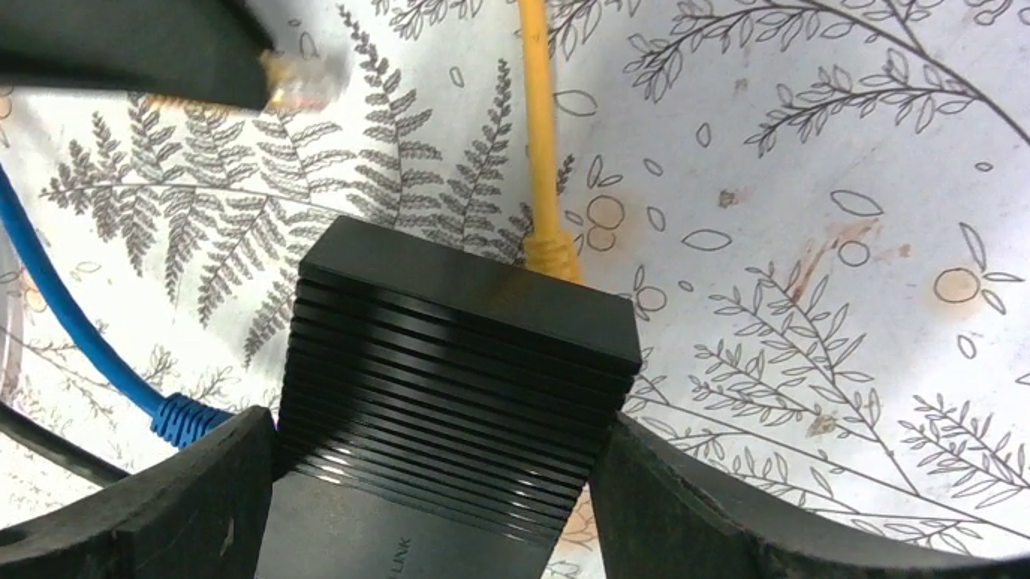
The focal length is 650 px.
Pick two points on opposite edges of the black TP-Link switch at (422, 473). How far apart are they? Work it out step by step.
Real size ≈ 6.5 cm
Opposite edges: (275, 452), (579, 496)
Size in pixels = sqrt((579 - 275)^2 + (496 - 452)^2) = 307 px
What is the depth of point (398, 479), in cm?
13.8
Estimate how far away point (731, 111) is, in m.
0.146
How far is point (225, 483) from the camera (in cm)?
11.0
